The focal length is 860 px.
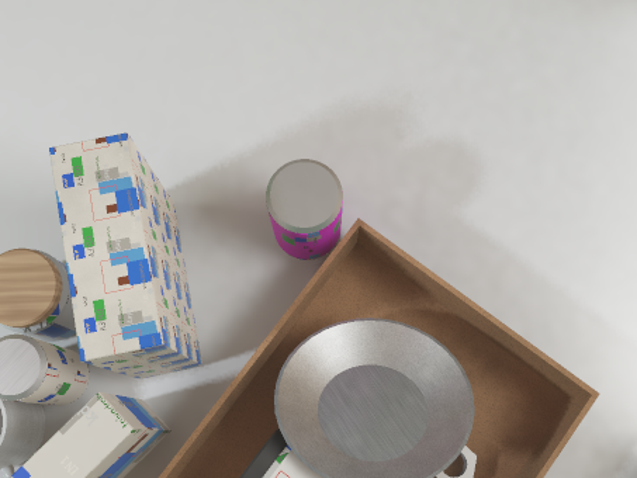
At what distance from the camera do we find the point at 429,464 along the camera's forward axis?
695 millimetres

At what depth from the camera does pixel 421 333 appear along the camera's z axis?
0.774 meters

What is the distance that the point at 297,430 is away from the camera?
71.5cm

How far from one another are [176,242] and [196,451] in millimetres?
195

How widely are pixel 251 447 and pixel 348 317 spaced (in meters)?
0.152

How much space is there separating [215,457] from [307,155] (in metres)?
0.306

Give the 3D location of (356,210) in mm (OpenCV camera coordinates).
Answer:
(38, -28, 855)

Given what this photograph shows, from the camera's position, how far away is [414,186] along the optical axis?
0.860 m

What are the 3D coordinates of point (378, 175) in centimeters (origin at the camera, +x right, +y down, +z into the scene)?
(6.1, -6.4, 86.3)

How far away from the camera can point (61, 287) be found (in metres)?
0.745

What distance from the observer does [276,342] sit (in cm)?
79.4

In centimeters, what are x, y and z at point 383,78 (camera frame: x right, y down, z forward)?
(6.7, -16.5, 88.6)

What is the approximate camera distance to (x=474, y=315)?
0.778m

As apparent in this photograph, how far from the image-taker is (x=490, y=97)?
0.880m

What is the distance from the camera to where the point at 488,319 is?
75.6 cm
